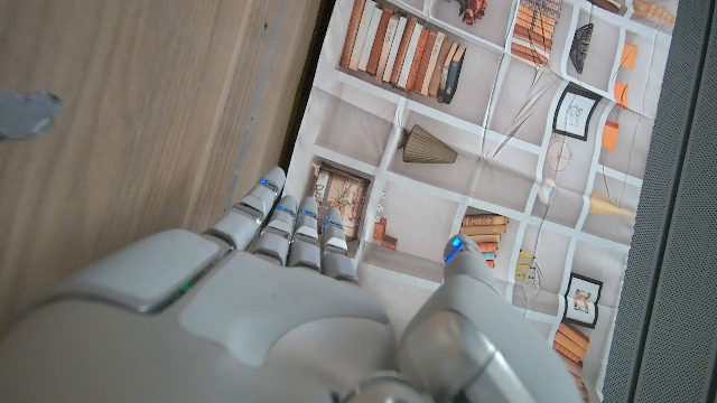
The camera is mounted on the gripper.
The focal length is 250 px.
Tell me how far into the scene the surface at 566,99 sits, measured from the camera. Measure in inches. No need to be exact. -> About 23 in.
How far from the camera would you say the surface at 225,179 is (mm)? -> 265 mm.
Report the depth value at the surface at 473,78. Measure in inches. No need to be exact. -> 22 in from the camera.
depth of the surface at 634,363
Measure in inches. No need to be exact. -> I'd estimate 41 in.
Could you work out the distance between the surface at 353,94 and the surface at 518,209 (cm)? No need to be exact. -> ~45 cm
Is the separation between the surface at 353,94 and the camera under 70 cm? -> Yes.
